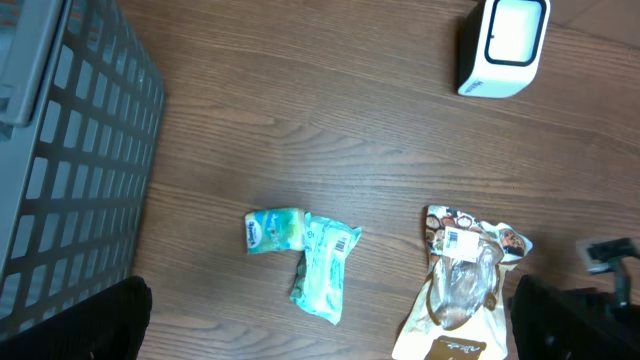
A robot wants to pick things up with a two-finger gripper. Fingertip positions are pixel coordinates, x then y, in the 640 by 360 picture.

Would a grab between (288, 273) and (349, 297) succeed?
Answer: Yes

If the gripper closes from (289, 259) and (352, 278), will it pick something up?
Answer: Yes

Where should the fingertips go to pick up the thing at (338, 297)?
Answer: [[290, 268], [355, 256]]

